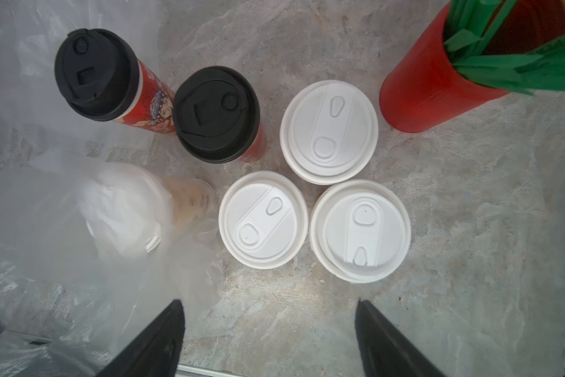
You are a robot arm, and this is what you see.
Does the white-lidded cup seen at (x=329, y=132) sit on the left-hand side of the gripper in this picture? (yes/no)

No.

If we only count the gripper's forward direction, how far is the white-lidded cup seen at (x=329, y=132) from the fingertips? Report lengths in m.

0.130 m.

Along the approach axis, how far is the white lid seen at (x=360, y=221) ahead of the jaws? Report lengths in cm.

9.4 cm.

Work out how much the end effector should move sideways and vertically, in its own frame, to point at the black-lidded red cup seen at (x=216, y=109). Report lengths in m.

Left by 0.057 m; up by 0.062 m.

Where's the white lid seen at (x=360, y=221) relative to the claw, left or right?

Right.

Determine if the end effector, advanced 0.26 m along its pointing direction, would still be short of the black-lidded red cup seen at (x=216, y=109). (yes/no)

No.

